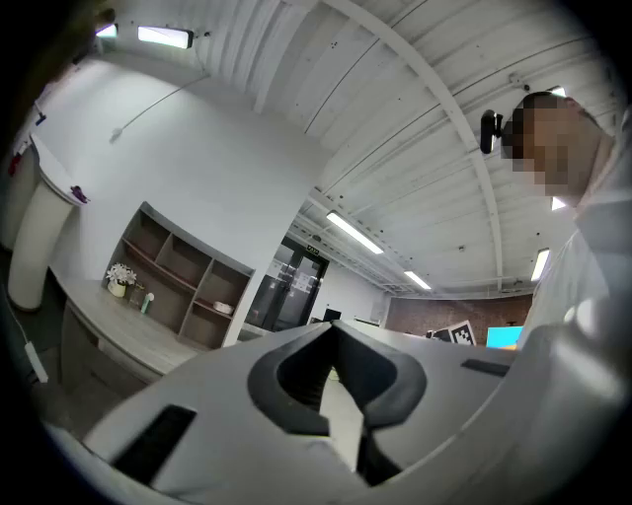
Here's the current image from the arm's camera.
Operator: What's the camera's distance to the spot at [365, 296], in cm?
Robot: 476.1
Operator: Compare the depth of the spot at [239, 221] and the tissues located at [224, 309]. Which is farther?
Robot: spot at [239, 221]
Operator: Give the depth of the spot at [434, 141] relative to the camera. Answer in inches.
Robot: 40.3
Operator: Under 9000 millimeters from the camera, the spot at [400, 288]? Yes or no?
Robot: yes
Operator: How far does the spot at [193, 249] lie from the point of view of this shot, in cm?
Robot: 79.6
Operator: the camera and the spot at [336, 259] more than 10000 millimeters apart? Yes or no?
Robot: no
